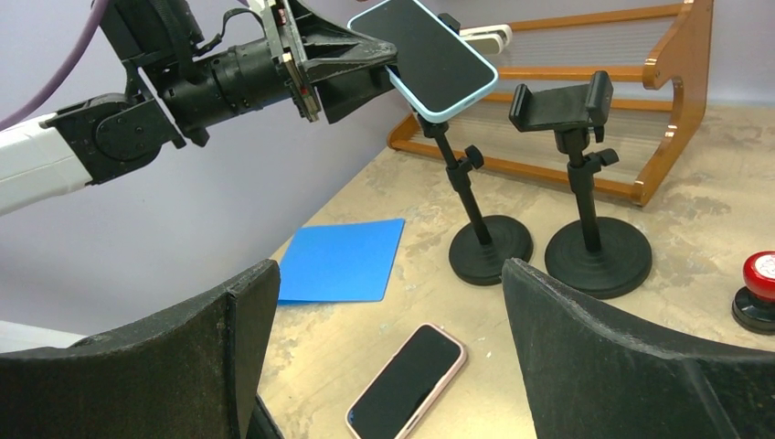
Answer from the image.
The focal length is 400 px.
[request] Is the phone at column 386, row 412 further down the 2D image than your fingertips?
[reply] Yes.
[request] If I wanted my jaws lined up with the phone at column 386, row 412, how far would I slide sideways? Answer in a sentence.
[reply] The left/right gap between the gripper fingers and the phone at column 386, row 412 measures 0.3 inches to the left.
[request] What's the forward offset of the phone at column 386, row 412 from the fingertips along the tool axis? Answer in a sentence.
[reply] Looking down the gripper's axis, the fingertips are behind the phone at column 386, row 412 by 1.2 inches.
